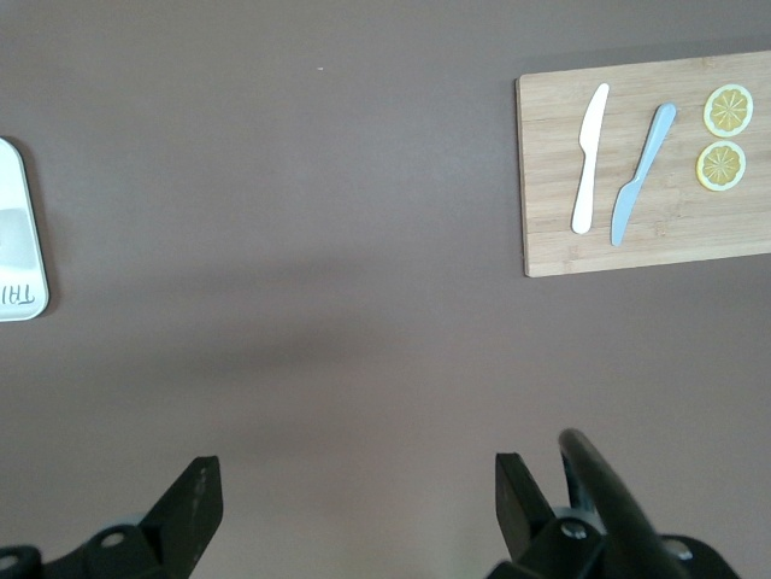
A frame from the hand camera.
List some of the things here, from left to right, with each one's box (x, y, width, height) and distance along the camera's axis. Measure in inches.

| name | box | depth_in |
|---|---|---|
| wooden cutting board | [517, 51, 254, 225] | 22.5 |
| white knife | [571, 83, 39, 151] | 21.5 |
| light blue knife | [611, 103, 66, 143] | 21.4 |
| lemon slice | [696, 141, 50, 51] | 22.0 |
| lemon slice | [704, 84, 49, 54] | 21.6 |

